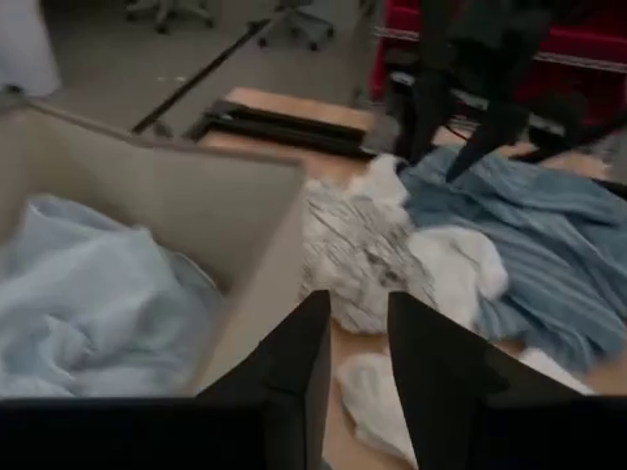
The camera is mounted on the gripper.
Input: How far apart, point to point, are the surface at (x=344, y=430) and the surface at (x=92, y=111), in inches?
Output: Roughly 99.8 in.
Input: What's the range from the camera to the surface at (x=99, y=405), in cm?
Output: It's about 3.6 cm away.
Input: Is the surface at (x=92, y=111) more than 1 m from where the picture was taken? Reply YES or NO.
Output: YES
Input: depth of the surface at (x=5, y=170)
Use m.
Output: Depth: 0.387 m.
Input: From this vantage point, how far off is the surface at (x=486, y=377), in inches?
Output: About 2.5 in.
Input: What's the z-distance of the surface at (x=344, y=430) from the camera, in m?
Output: Around 0.393 m.
